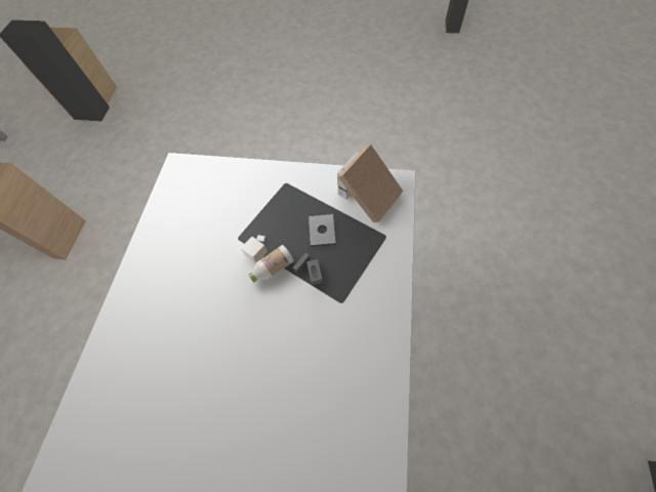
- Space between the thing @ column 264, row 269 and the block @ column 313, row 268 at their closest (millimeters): 39
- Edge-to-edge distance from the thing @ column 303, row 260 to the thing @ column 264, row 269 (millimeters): 12
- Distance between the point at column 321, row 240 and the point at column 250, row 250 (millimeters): 216
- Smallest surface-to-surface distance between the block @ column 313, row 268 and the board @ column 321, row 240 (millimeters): 58
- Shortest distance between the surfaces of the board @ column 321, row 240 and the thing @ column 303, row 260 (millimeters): 36
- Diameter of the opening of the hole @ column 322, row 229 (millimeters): 32
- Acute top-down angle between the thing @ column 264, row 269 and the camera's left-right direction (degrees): 37
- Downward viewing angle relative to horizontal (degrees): 63
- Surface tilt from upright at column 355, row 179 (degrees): 46
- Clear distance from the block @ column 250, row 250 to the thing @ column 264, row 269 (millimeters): 13
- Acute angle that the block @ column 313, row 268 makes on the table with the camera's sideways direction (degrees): 77
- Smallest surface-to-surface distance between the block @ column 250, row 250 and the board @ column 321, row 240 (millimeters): 134
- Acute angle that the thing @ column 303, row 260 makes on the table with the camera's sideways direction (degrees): 53
